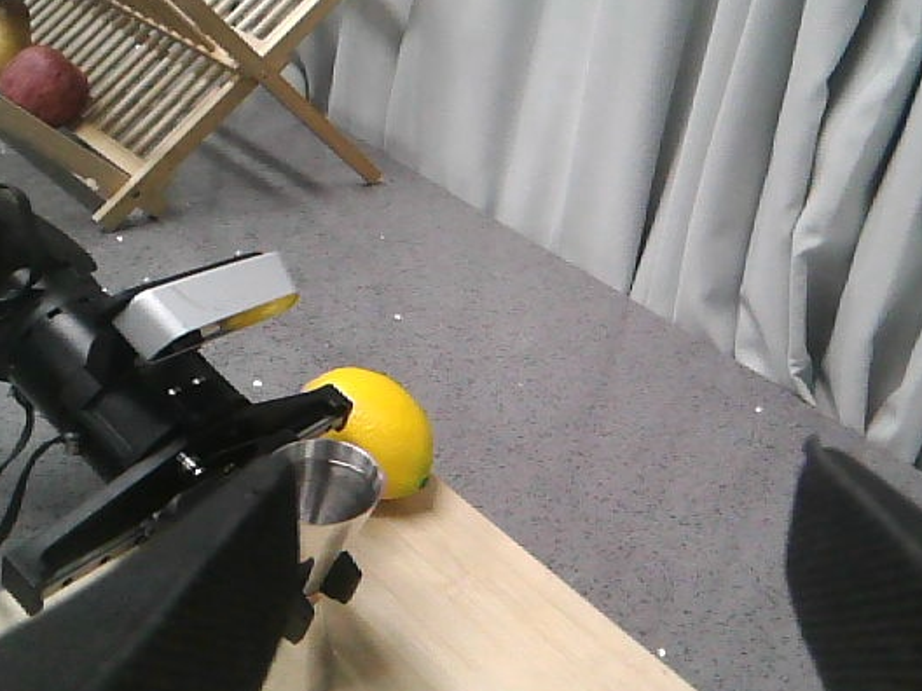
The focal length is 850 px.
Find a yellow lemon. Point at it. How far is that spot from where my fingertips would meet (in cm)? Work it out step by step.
Where the fingertips would meet: at (562, 512), depth ≈ 11.7 cm
Yellow lemon: at (386, 424), depth ≈ 46.0 cm
Forward = object depth − fingertip depth = 46.0 − 11.7 = 34.3 cm
Right of the fingertips ≈ -9.3 cm
Down from the fingertips ≈ 4.6 cm
Distance = √(forward² + right² + down²) = √(34.3² + (-9.3)² + 4.6²) = 35.8 cm
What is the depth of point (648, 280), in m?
0.799
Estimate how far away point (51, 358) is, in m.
0.367
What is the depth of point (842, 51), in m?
0.613
